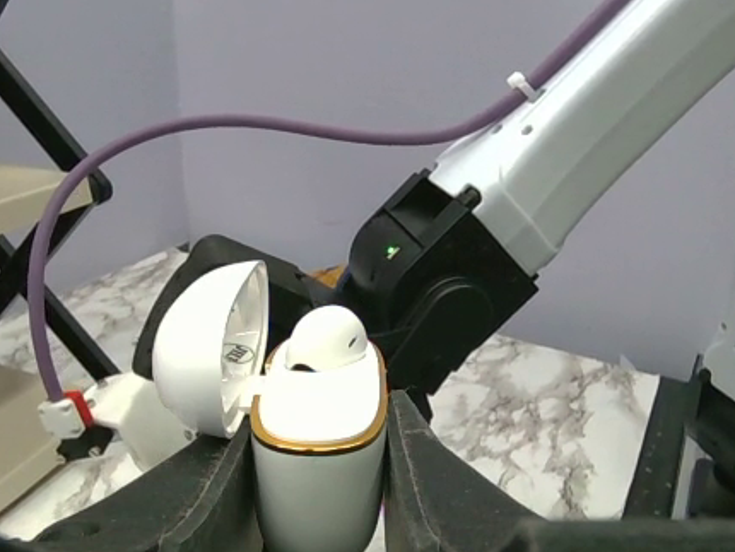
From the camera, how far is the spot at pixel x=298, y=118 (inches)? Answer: 35.4 inches.
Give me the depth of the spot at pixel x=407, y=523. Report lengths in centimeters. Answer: 7.7 centimeters.
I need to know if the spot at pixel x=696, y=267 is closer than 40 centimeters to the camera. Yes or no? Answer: No.
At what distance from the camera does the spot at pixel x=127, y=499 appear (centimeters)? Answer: 8.4 centimeters.
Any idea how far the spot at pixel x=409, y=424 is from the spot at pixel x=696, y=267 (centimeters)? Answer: 69.9 centimeters.
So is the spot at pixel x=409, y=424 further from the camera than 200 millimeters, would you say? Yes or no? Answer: No.
